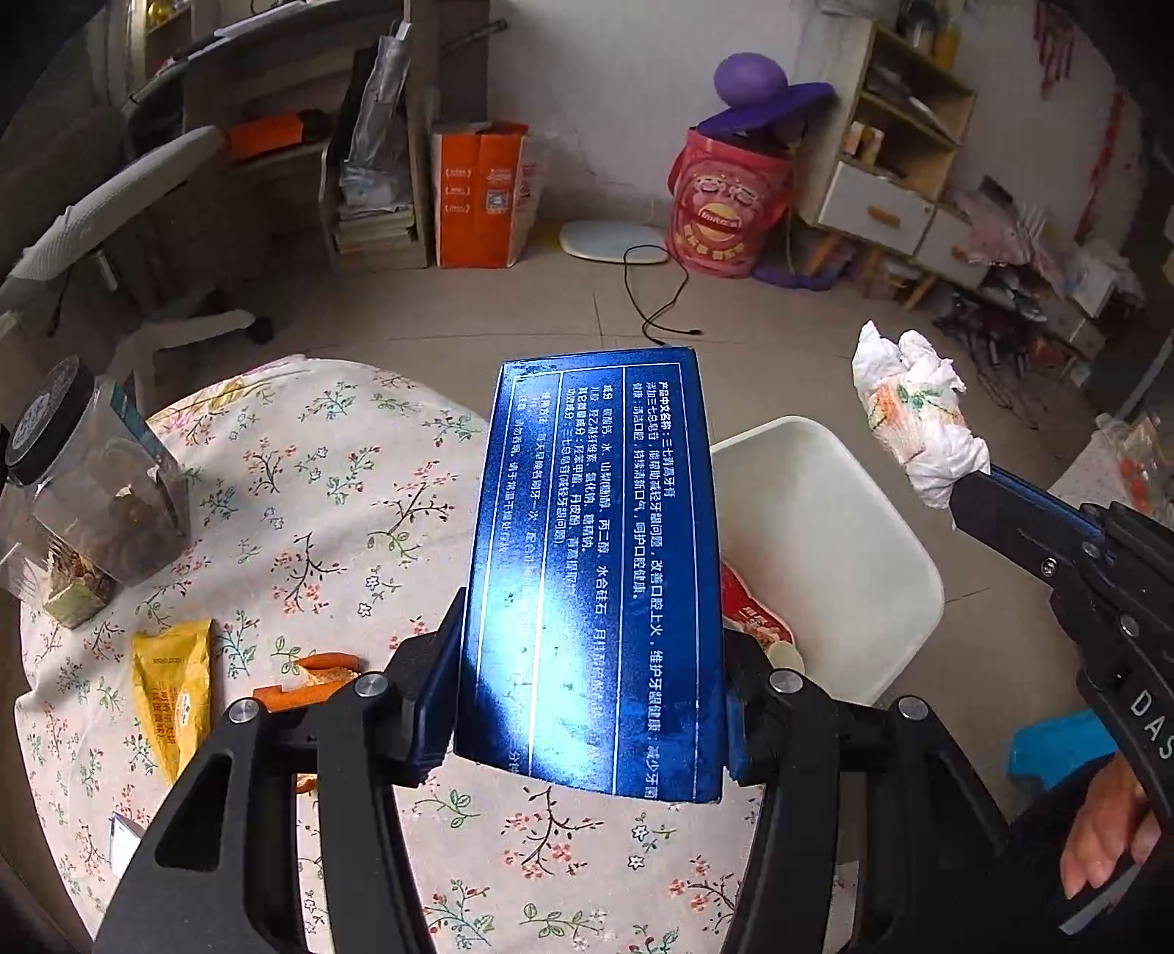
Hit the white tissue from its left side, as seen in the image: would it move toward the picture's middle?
no
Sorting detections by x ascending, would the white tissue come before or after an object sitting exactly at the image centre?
after
